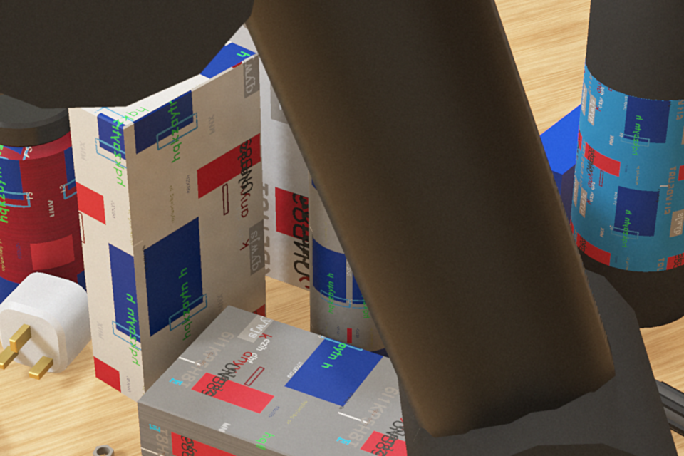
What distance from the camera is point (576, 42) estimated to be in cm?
128.7

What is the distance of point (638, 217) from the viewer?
97.4 cm

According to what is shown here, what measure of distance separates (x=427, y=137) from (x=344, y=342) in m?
0.400

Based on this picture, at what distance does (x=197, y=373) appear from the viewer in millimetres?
924

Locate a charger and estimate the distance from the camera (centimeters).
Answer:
(44, 324), 96.0 centimeters

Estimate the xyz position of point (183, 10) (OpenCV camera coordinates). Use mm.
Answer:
(-42, -58, 481)

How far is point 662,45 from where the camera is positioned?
912 mm

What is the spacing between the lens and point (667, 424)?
2.232 ft

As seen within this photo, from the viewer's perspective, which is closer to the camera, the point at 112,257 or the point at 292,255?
the point at 112,257

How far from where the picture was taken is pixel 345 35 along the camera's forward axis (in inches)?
21.72

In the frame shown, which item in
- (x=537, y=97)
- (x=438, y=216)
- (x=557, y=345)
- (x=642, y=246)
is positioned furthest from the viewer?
(x=537, y=97)

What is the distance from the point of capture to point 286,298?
40.90 inches

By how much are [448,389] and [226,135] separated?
0.317 m

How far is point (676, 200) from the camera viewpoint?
96.9 centimetres

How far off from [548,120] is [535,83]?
0.161 feet

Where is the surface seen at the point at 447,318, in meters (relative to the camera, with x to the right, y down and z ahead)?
(0.036, 0.031, 0.619)

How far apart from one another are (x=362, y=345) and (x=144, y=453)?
0.130m

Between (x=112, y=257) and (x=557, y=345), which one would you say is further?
(x=112, y=257)
